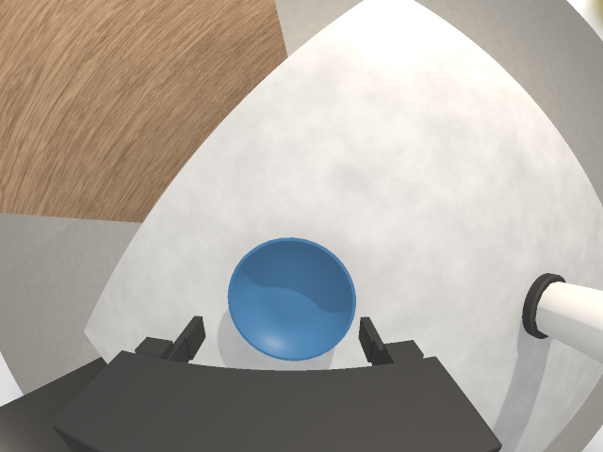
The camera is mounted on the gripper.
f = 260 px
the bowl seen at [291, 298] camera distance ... 26.0 centimetres
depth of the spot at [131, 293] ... 28.3 centimetres
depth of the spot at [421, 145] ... 25.7 centimetres
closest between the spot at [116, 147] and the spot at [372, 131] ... the spot at [372, 131]
